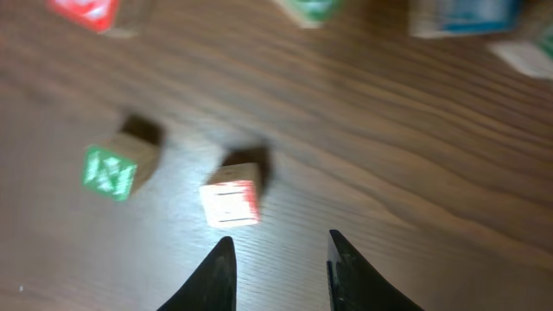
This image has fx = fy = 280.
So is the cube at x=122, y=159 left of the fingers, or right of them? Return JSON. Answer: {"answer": "left"}
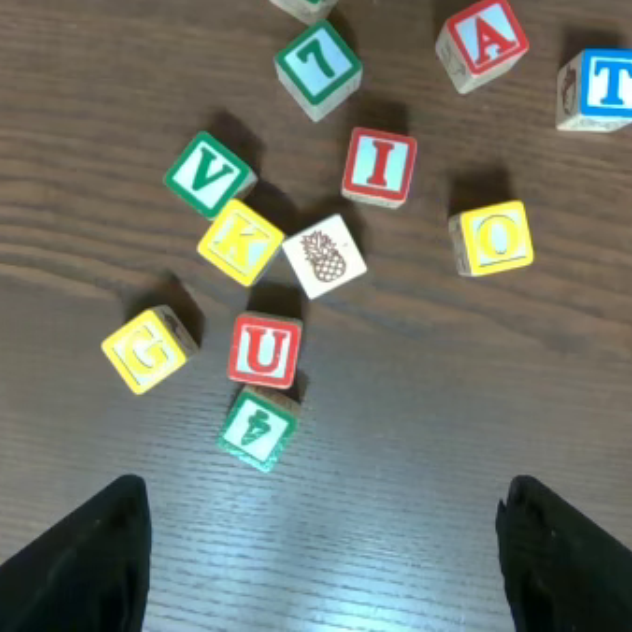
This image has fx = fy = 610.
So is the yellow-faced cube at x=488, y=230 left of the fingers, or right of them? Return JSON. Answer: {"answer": "right"}
